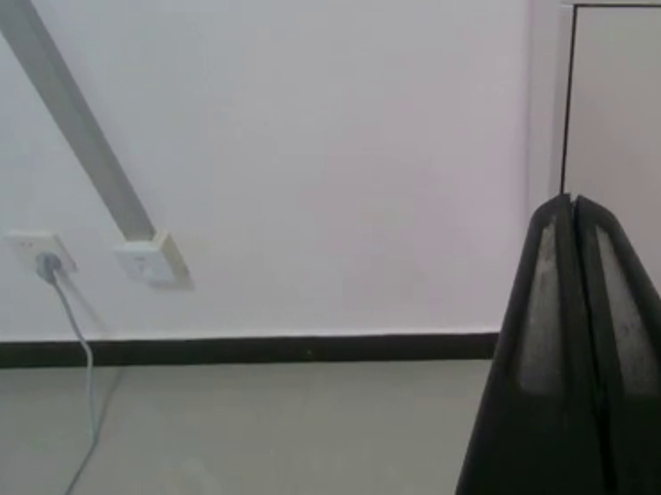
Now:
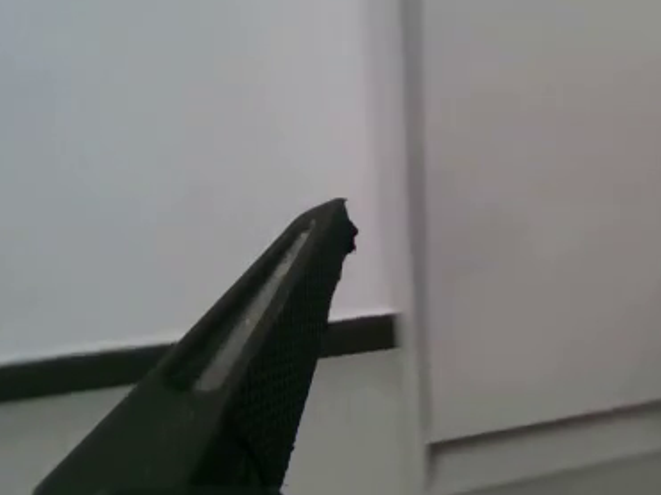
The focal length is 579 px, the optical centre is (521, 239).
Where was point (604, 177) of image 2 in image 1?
out of view
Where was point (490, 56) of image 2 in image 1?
[627, 215]
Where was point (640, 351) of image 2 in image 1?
out of view
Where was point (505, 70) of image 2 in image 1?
[637, 224]
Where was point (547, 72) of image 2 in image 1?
out of view
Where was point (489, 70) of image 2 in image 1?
[625, 224]
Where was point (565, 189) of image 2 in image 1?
out of view
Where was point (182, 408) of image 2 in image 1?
on the gripper
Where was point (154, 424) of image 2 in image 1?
on the gripper
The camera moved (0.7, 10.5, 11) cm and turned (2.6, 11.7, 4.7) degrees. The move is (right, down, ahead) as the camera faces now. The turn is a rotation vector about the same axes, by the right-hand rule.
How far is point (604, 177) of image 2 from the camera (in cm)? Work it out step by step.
Same point in image 1: out of view, so can't triangulate
Depth by eye ≈ 41.2 cm
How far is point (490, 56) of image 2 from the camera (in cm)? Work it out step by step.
Same point in image 1: (627, 215)
Lens distortion: small
With the camera's turn undone = (627, 215) rotated by (-2.6, -11.7, -4.7) degrees = (506, 238)
Parallax in y = 238 - 56 = 182 px
Pixels from centre = 238 - 239 = -1 px
Depth = (focal length × move down - pixels from centre × move ahead) / parallax = (579 × 10.5 - (-1) × 11) / 182 = (6079.5 - (-11)) / 182 = 6090.5 / 182 = 33.5 cm
